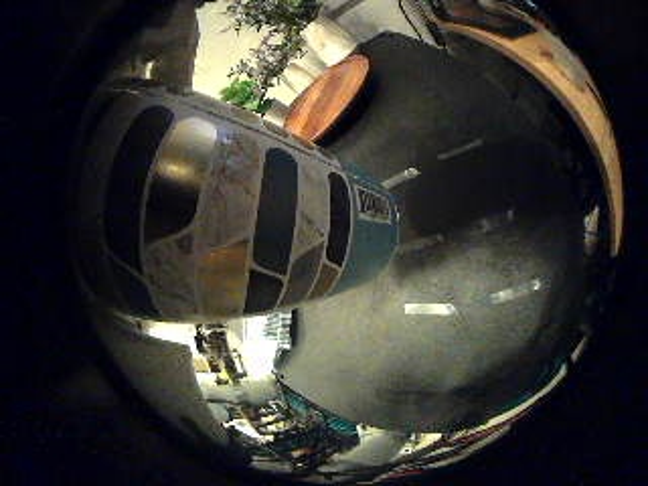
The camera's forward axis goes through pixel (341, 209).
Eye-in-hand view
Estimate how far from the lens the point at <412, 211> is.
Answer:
5.9 inches
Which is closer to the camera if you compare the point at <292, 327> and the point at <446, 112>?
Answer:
the point at <446, 112>
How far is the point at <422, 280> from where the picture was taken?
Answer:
4.9 inches
